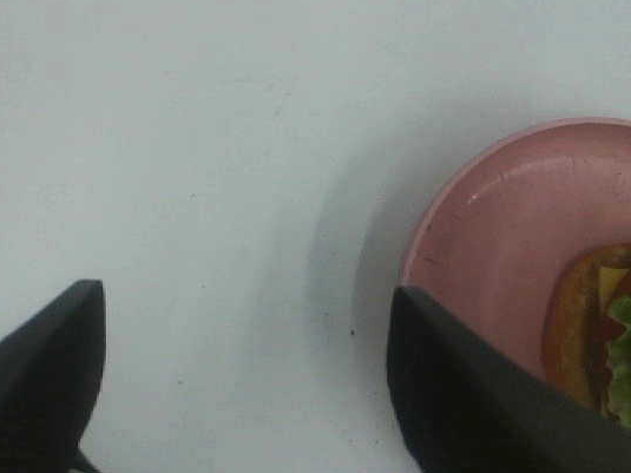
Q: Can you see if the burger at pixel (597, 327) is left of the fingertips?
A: no
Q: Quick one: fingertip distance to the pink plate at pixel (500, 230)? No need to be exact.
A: 21 centimetres
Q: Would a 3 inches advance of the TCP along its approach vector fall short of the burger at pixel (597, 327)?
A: yes
